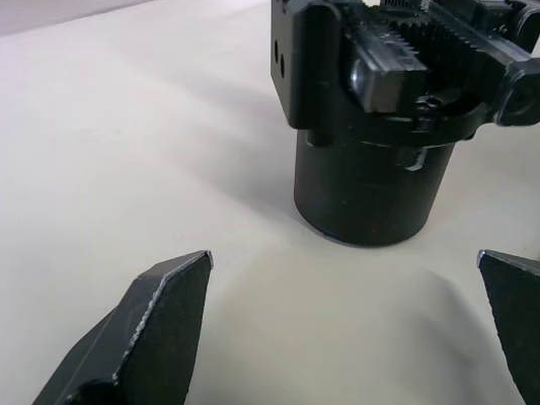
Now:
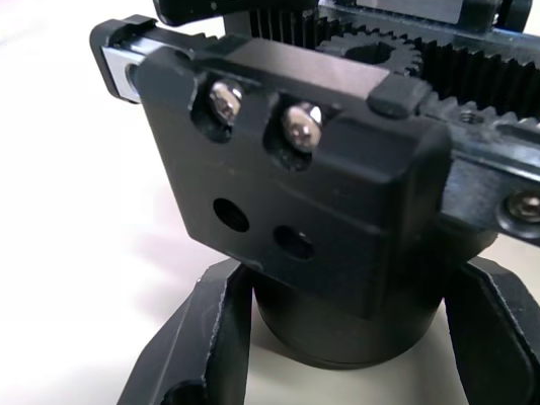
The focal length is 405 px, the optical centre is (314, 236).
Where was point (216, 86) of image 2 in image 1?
out of view
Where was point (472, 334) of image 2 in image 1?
on the gripper
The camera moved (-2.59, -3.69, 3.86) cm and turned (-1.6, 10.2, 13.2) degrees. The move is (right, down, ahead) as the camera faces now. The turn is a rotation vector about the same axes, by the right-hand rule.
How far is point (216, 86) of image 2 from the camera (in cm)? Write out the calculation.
In image 1: out of view, so can't triangulate
Depth by eye ≈ 5.5 cm
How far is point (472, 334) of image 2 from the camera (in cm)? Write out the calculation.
In image 1: it moves with the camera, so can't triangulate
Depth by eye ≈ 7.6 cm
